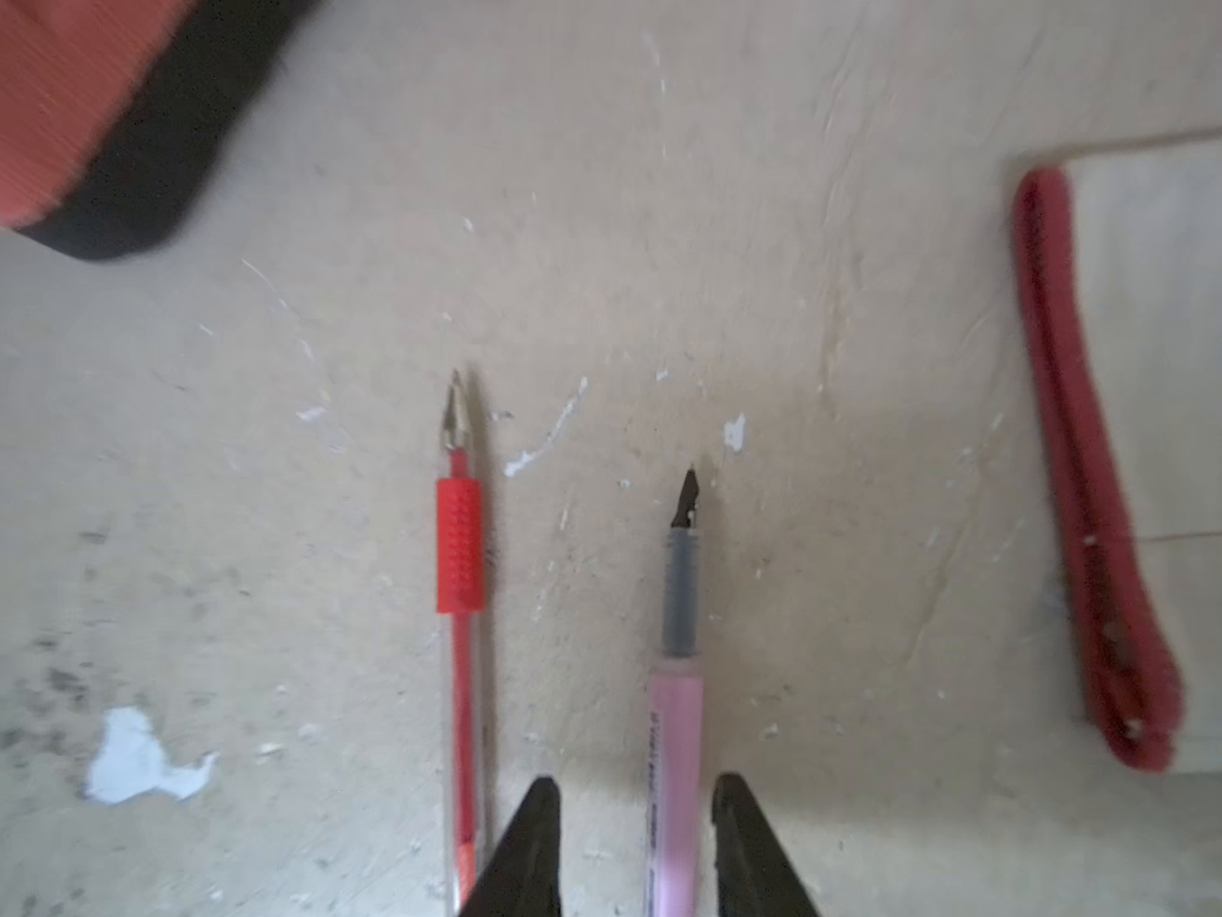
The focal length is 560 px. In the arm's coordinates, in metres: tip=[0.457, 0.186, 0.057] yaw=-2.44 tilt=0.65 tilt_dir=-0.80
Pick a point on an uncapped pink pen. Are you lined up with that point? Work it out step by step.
Uncapped pink pen: at (672, 775)
Where the gripper would land if it went straight down: (634, 755)
Offset right in the image ~ 0.009 m
Offset up in the image ~ -0.001 m
Image right, in the arm's axes = (cos(yaw), sin(yaw)) = (cos(-2.44), sin(-2.44)) = (-0.764, -0.645)
Image up, in the arm's axes = (-sin(yaw), cos(yaw)) = (0.645, -0.764)
Move = offset right * image right + offset up * image up = 0.009 * (-0.764, -0.645) + (-0.001) * (0.645, -0.764) = (-0.008, -0.005) m
New position = tip + move = (0.457, 0.186) + (-0.008, -0.005) = (0.449, 0.181) m
Distance to move = sqrt((-0.008)**2 + (-0.005)**2) = 0.009 m
Lined up (within 0.02 m)? 0.009 < 0.02, so yes
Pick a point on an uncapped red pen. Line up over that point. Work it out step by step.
Uncapped red pen: at (461, 551)
Where the gripper would land if it went straight down: (634, 755)
Offset right in the image ~ -0.039 m
Offset up in the image ~ 0.044 m
Image right, in the arm's axes = (cos(yaw), sin(yaw)) = (cos(-2.44), sin(-2.44)) = (-0.764, -0.645)
Image up, in the arm's axes = (-sin(yaw), cos(yaw)) = (0.645, -0.764)
Move = offset right * image right + offset up * image up = -0.039 * (-0.764, -0.645) + 0.044 * (0.645, -0.764) = (0.058, -0.008) m
New position = tip + move = (0.457, 0.186) + (0.058, -0.008) = (0.515, 0.178) m
Distance to move = sqrt(0.058**2 + (-0.008)**2) = 0.059 m
Lined up already (within 0.02 m)? 0.059 >= 0.02, so no
